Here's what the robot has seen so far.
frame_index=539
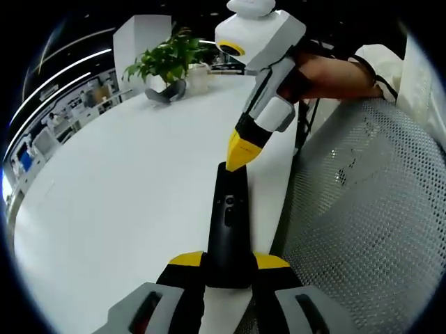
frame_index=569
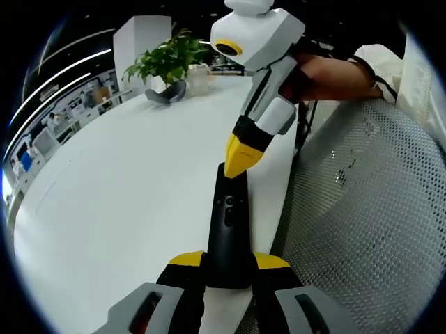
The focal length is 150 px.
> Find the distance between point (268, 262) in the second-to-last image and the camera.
8.6 centimetres
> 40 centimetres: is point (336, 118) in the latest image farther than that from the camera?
No
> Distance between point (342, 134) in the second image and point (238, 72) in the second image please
180.6 centimetres
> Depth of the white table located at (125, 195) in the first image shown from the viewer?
17.6 centimetres
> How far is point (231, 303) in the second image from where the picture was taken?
9.2 centimetres
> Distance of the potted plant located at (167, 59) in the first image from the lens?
40.0 centimetres
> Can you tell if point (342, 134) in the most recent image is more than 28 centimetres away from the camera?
No
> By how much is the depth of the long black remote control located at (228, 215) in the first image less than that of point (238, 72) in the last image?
131.2 centimetres
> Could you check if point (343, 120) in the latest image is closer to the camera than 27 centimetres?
Yes
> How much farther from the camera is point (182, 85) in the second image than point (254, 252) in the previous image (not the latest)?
38.4 centimetres
